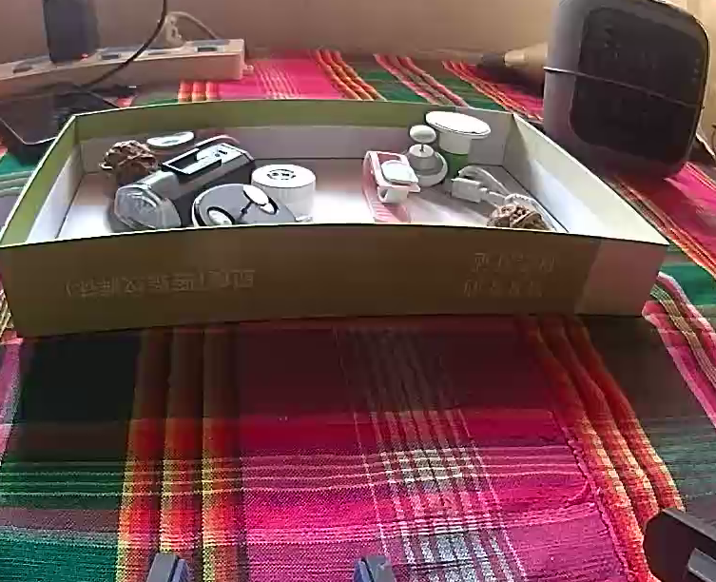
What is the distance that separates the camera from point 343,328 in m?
0.196

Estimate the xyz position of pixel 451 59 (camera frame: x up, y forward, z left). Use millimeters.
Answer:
(280, 660, -116)

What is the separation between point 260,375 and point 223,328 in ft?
0.083

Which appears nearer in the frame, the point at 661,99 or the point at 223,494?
the point at 223,494

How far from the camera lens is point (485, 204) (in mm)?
293

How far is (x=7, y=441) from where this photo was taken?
14.0cm

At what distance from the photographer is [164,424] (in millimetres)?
153

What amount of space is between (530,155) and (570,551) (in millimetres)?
234

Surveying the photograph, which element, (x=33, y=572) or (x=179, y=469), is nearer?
(x=33, y=572)

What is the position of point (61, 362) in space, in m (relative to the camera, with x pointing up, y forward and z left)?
(-0.020, 0.169, 0.094)

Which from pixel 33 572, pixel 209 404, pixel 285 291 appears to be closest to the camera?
pixel 33 572

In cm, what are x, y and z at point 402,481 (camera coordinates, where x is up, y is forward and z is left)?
(-4.9, 14.6, -1.2)

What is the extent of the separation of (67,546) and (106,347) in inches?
2.93

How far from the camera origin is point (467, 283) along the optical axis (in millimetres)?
201

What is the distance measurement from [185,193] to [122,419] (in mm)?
114

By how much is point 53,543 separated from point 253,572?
0.050 meters

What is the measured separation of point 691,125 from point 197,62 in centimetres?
38.6

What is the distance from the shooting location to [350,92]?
0.467 meters

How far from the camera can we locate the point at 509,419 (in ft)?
0.560

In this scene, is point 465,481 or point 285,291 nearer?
point 465,481

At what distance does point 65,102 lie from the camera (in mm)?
382

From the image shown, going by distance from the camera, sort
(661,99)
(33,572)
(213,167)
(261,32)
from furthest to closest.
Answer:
(261,32) → (661,99) → (213,167) → (33,572)

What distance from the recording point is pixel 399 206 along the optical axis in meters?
0.268
